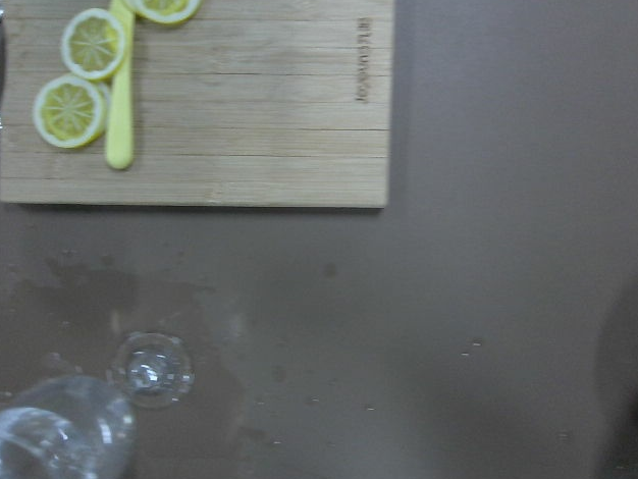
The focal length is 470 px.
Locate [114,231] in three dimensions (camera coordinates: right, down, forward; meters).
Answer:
(-0.179, -0.007, 0.414)

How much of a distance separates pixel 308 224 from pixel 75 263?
208 mm

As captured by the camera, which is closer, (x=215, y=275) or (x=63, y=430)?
(x=63, y=430)

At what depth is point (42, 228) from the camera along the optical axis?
41.6 cm

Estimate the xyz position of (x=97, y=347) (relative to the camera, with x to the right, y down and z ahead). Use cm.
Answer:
(-19.6, 9.5, 41.7)

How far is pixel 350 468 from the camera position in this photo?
414 mm

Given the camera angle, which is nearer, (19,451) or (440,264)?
(19,451)

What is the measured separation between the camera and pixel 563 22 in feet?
1.31

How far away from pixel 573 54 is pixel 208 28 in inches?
12.20

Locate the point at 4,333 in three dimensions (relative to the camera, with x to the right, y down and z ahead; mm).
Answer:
(-280, 84, 419)

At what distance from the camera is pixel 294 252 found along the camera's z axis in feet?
1.35

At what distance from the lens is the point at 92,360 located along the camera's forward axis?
0.42m

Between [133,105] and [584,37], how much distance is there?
387 mm

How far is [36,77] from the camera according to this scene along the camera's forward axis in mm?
397

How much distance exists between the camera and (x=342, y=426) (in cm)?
41.3

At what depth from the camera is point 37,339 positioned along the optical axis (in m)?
0.42

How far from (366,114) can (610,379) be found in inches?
12.21

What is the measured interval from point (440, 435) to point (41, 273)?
0.38 metres

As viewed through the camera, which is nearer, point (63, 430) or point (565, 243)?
point (63, 430)

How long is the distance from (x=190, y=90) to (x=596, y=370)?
1.384ft

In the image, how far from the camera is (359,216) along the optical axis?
16.08 inches
